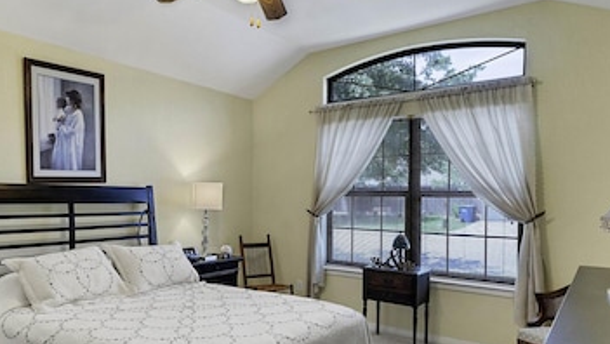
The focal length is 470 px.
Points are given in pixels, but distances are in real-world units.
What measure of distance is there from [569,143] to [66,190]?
3972mm

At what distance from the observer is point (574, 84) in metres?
4.09

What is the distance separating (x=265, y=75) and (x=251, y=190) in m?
1.33

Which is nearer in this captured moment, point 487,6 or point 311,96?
point 487,6

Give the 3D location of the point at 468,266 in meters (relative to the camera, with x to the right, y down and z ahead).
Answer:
(1.45, 0.88, 4.54)

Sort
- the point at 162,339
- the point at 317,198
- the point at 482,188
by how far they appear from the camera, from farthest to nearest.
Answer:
the point at 317,198 > the point at 482,188 > the point at 162,339

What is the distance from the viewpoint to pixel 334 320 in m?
2.73

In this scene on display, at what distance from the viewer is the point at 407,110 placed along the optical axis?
15.6ft

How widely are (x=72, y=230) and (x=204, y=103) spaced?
80.9 inches

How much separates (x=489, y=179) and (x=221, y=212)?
2.64m

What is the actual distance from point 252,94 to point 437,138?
2140 millimetres

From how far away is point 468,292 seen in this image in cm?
440

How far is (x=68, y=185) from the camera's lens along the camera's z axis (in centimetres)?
356

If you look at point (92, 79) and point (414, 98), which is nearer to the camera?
point (92, 79)

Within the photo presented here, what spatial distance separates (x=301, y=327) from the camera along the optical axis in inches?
99.2

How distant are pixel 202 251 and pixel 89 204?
1349 mm

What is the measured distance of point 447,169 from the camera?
4654mm

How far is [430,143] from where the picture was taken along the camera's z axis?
15.5ft

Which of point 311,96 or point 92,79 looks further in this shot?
point 311,96

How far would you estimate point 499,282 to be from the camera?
439cm

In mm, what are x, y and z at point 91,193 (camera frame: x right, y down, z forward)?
(-1775, 177, 3656)

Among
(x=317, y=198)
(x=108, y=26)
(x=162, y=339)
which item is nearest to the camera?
(x=162, y=339)

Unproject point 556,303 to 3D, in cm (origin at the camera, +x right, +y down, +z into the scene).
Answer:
(181, 98, 375)
